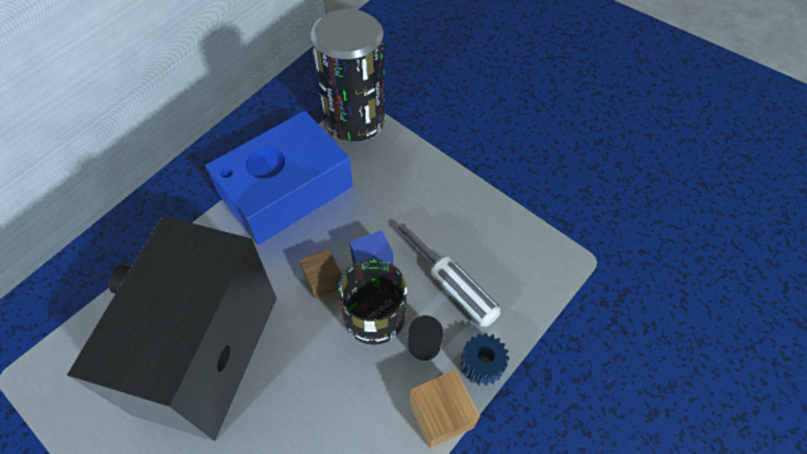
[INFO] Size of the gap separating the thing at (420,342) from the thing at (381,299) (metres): 0.009
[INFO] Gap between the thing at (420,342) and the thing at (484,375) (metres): 0.019
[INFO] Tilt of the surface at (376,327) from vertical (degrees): 0
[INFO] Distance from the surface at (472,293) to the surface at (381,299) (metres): 0.080
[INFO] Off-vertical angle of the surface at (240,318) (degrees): 0
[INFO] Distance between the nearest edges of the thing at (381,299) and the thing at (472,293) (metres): 0.034
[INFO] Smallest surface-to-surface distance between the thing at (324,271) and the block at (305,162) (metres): 0.052
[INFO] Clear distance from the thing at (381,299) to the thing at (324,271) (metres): 0.012
